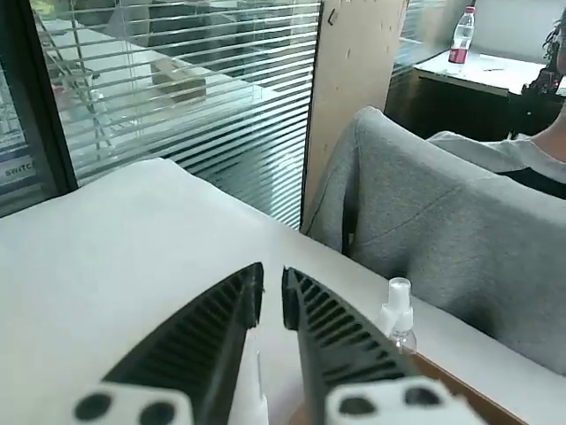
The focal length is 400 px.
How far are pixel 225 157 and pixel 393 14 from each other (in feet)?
2.206

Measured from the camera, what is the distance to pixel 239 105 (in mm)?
960

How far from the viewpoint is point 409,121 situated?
1698mm

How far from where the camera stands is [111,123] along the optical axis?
28.85 inches

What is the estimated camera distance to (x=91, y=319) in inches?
18.53

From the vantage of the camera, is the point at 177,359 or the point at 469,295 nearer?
the point at 177,359

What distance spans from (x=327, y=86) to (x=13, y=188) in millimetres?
749

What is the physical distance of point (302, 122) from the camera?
1177 millimetres

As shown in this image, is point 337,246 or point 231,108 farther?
point 231,108

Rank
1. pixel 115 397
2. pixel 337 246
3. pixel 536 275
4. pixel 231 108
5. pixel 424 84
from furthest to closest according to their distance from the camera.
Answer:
pixel 424 84 → pixel 231 108 → pixel 337 246 → pixel 536 275 → pixel 115 397

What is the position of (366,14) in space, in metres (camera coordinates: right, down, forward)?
(0.199, -0.528, 1.069)

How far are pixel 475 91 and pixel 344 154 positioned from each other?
1.248m

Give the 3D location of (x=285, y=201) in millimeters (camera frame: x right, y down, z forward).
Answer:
(-22, -37, 1286)

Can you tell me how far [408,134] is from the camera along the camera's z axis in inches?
19.91

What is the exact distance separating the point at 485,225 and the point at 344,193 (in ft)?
0.664

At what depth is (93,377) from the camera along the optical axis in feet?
1.358

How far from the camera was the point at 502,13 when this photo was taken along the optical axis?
5.635 ft

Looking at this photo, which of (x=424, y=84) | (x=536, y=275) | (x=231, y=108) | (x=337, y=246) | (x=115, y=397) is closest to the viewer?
(x=115, y=397)

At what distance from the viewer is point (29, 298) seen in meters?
0.485

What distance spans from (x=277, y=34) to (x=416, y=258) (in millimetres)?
680

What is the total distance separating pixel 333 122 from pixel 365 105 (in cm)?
18.7

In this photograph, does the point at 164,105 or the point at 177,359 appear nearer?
the point at 177,359

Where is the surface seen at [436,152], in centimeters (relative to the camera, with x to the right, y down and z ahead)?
(17.1, -7.1, 47.3)
